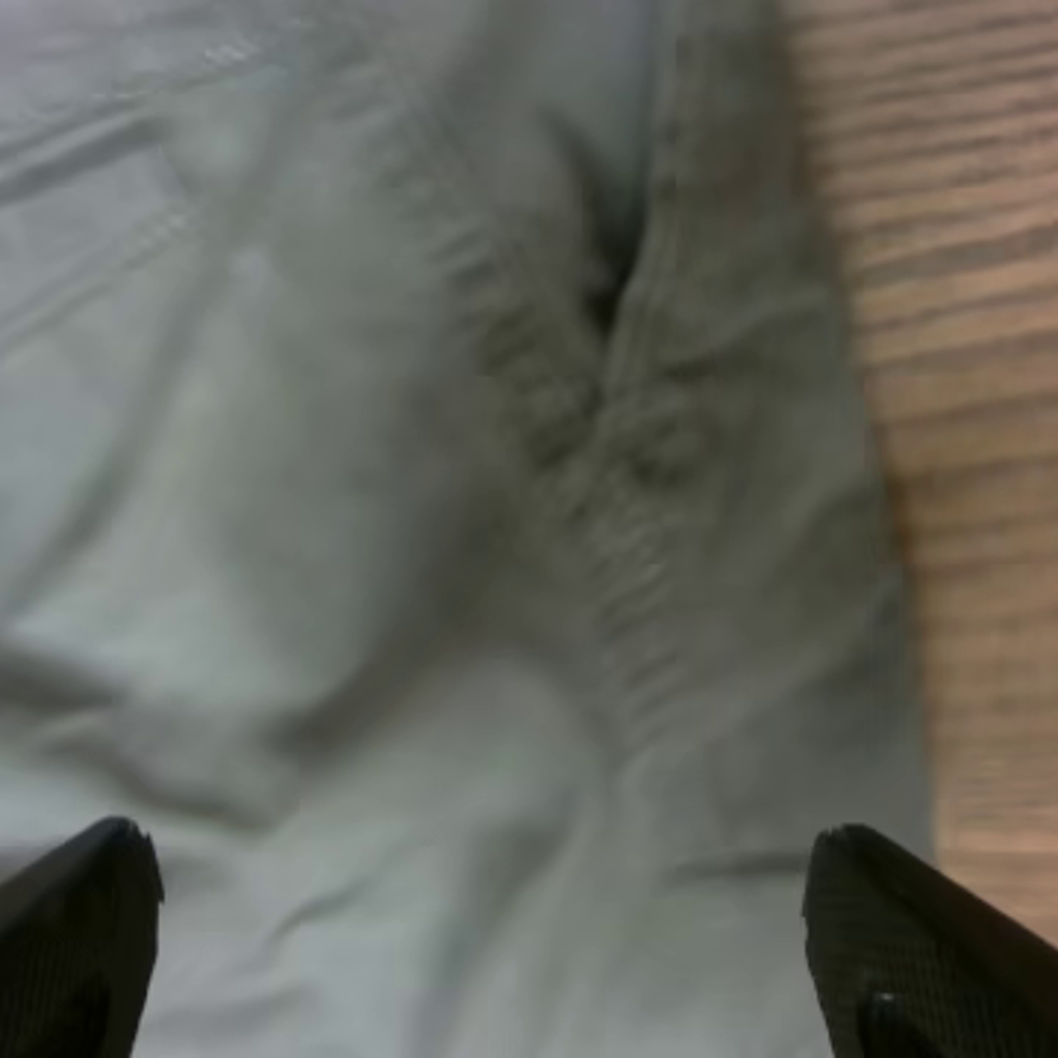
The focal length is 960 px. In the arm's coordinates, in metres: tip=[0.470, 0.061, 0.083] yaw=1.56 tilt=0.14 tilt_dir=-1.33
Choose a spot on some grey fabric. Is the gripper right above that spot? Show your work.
Grey fabric: at (210, 454)
Where the gripper would land: (550, 494)
Gap right in the image ≈ -0.066 m
Gap up in the image ≈ 0.003 m
Image right, in the arm's axes = (cos(yaw), sin(yaw)) = (cos(1.56), sin(1.56)) = (0.011, 1.000)
Image up, in the arm's axes = (-sin(yaw), cos(yaw)) = (-1.000, 0.011)
Move = gap right · image right + gap up · image up = -0.066 · (0.011, 1.000) + 0.003 · (-1.000, 0.011) = (-0.004, -0.066) m
Goal = tip + move = (0.470, 0.061) + (-0.004, -0.066) = (0.466, -0.005) m
Distance to move = √((-0.004)² + (-0.066)²) = 0.066 m
Lined up (within 0.02 m)? 0.066 ≥ 0.02, so no
